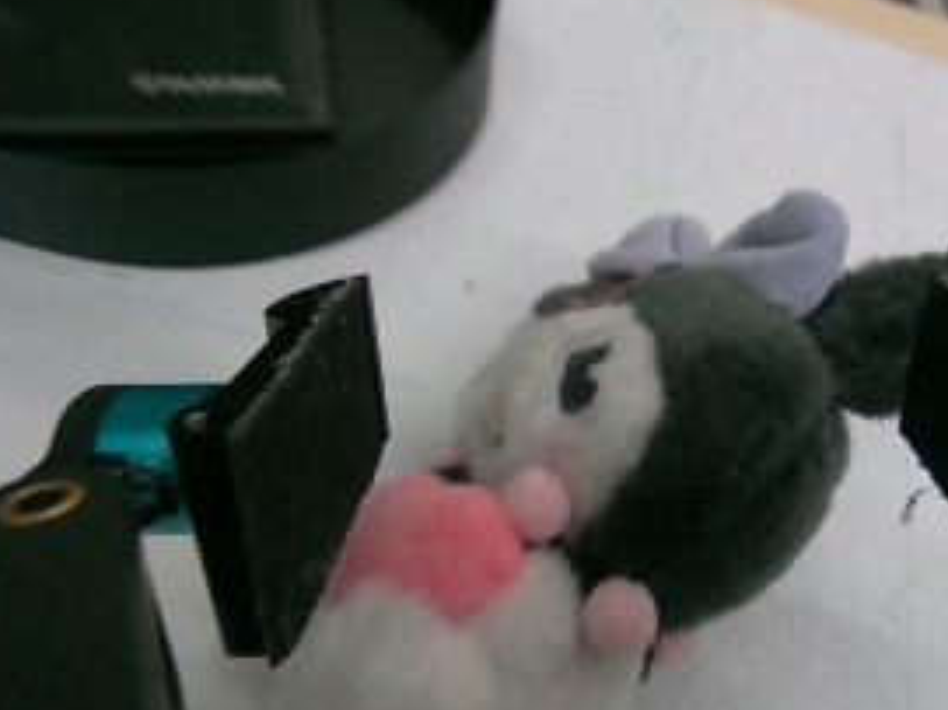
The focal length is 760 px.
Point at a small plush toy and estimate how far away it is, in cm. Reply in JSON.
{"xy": [624, 505], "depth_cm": 10.1}
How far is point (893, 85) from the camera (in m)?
0.27
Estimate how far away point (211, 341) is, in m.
0.16
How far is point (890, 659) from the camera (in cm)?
14.9
